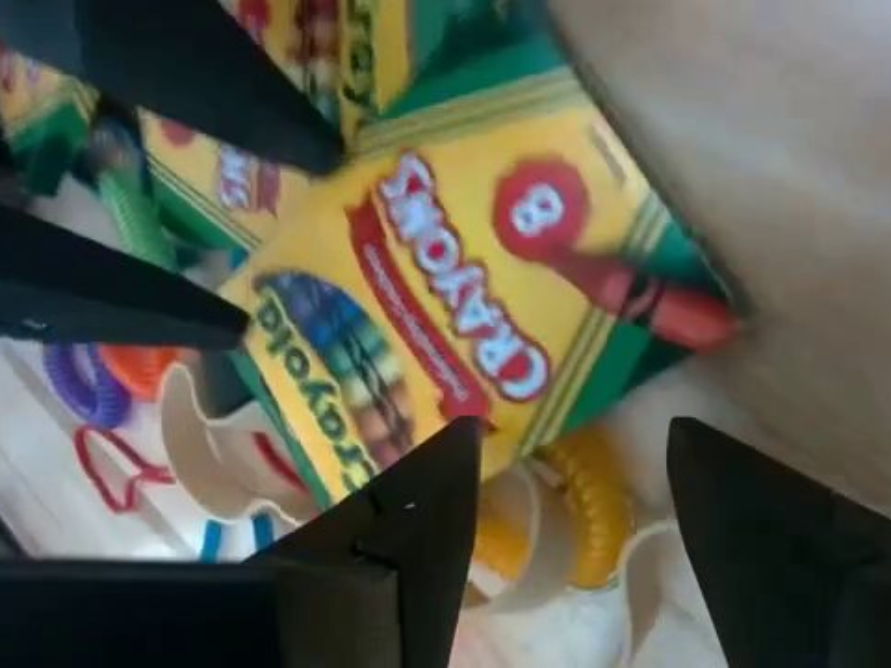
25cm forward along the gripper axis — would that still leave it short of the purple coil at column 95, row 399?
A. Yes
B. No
B
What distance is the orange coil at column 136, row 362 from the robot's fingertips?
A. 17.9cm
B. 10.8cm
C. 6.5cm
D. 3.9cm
A
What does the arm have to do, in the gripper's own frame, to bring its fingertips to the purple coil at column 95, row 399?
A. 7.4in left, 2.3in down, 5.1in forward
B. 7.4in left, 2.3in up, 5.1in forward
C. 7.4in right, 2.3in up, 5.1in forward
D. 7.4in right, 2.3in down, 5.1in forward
A
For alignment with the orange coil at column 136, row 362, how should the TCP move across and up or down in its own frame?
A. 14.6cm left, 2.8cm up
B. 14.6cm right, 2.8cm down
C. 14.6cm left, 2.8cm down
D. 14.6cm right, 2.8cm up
C
